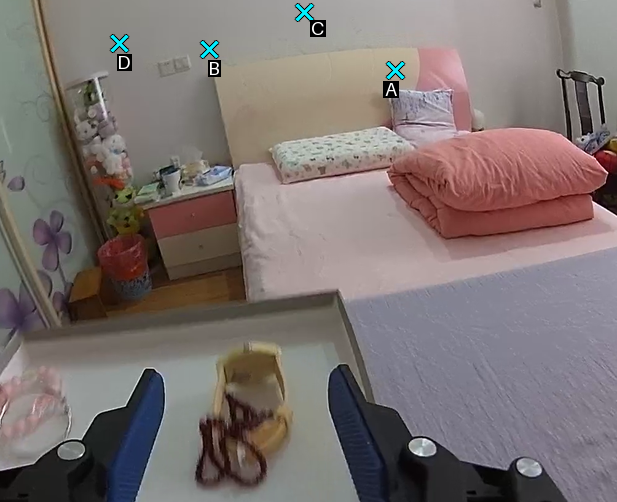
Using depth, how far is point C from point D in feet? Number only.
3
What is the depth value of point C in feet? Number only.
6
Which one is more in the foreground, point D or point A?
point D
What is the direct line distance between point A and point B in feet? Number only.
3
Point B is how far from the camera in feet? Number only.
6
